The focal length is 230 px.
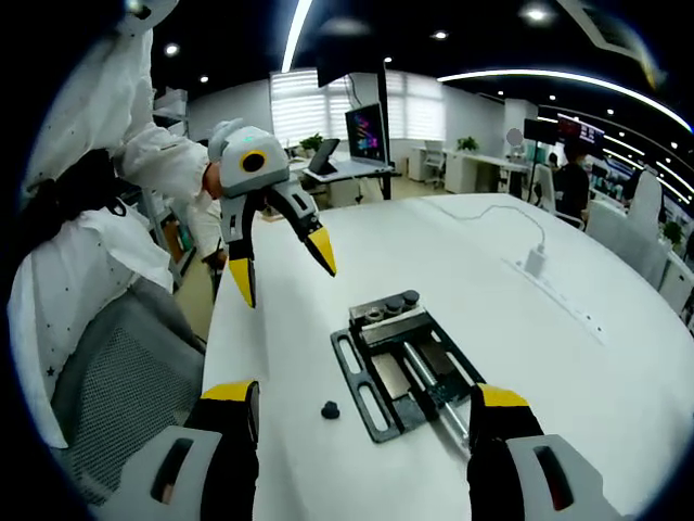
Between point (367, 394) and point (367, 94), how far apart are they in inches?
187.45

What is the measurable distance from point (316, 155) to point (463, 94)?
5.108 metres

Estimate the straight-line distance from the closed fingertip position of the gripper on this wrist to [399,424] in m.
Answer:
0.098

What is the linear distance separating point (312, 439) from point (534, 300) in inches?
15.57

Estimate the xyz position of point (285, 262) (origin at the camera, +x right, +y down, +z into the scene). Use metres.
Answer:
(-0.146, -0.030, 0.457)

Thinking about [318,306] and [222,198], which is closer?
[222,198]

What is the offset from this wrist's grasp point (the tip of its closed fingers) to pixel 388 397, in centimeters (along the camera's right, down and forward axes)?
(2.6, 5.4, 7.2)

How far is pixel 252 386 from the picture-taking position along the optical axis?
8.4 cm

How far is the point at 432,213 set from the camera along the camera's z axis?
2.132ft

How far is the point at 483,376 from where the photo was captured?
0.223 metres

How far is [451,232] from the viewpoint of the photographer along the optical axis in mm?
534

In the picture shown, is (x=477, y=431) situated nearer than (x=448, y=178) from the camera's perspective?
Yes

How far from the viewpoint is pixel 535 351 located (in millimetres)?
234

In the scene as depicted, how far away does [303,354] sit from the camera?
10.61 inches

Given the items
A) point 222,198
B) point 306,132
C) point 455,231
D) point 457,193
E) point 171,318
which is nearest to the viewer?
point 222,198

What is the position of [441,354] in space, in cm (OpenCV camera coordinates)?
(9.2, 8.4, 22.8)

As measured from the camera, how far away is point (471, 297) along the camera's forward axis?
1.106 ft

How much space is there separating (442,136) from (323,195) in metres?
3.010

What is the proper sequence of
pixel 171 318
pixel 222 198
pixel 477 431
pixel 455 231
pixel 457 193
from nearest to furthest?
pixel 477 431, pixel 222 198, pixel 171 318, pixel 455 231, pixel 457 193

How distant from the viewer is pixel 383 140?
2.239 feet

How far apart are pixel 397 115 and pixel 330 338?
15.643 ft

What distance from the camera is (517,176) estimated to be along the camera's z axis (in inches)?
106.31

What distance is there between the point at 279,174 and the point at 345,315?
20.6 cm

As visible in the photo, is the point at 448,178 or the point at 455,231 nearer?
the point at 455,231

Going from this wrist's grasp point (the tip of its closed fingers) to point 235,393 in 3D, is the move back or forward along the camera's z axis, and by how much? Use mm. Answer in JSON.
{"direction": "back", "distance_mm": 50}

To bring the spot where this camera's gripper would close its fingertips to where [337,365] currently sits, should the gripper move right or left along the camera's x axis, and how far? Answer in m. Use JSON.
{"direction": "left", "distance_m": 0.026}

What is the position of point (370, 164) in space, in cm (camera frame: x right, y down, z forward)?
(5.3, -43.9, 82.8)
